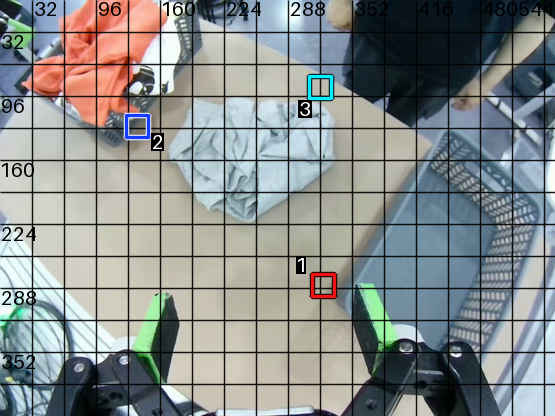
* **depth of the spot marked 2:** 52.8 cm
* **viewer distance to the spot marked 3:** 54.2 cm
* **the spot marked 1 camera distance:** 47.4 cm
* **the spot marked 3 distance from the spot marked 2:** 34.3 cm
